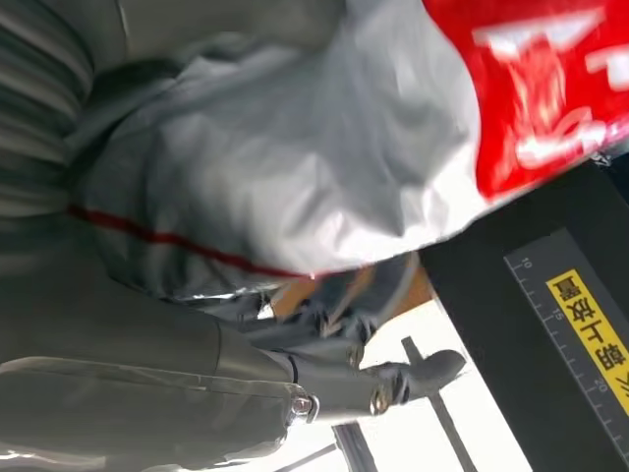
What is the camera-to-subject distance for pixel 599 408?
0.246m

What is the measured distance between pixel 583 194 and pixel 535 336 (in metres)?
0.110

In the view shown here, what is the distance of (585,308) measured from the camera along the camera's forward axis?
0.873ft

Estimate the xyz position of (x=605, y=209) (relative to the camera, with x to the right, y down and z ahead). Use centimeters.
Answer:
(20.7, -1.9, 28.2)

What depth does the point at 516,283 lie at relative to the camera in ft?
0.930

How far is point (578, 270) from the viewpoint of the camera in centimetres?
27.4

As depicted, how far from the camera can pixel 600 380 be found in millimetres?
251

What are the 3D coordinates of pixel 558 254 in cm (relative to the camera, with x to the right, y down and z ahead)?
(17.1, 1.3, 28.2)

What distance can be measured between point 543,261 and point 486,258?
1.50 inches

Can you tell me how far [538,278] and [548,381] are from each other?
0.223ft

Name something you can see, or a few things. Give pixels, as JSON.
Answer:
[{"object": "package", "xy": [330, 158]}]

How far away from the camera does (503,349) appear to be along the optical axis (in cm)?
27.3

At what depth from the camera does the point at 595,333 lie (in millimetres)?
260

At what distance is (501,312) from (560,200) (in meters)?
0.094

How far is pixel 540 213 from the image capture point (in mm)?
294
